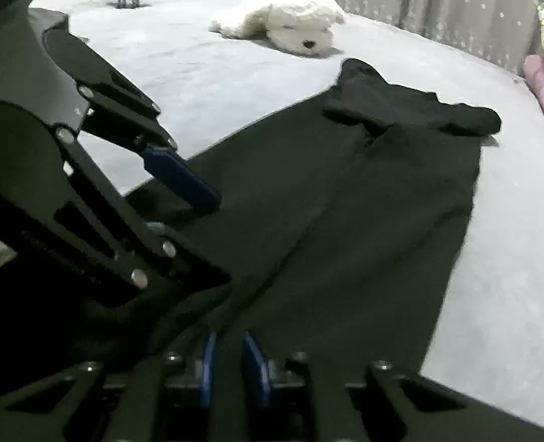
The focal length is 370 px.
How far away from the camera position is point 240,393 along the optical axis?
140mm

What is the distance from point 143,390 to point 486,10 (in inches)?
103.69

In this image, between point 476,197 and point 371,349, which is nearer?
point 371,349

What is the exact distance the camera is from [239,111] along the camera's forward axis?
14.86 inches

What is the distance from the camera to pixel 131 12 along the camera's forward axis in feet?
2.966

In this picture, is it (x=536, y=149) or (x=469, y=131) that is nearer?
(x=469, y=131)

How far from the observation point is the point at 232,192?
0.251m

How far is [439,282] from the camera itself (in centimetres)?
20.8

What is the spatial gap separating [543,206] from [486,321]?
0.231 m

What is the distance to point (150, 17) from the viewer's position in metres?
0.833

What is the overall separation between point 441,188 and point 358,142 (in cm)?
8.6

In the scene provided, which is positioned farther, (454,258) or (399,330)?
(454,258)

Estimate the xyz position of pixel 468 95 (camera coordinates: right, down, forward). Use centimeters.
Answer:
(39.7, -25.6, 64.8)

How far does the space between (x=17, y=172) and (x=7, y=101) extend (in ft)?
0.093

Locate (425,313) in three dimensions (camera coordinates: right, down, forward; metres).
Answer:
(0.085, 0.049, 0.189)

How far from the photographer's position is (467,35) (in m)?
1.978

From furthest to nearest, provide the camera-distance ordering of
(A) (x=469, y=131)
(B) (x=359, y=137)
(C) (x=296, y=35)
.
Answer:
(C) (x=296, y=35)
(A) (x=469, y=131)
(B) (x=359, y=137)

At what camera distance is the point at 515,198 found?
13.18 inches

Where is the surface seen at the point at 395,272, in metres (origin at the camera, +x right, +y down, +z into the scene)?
(0.073, 0.029, 0.211)

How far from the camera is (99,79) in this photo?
0.162m

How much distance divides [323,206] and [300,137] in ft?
0.353

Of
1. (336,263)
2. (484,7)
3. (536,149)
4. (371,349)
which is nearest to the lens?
(371,349)

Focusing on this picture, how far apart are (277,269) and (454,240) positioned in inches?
5.23
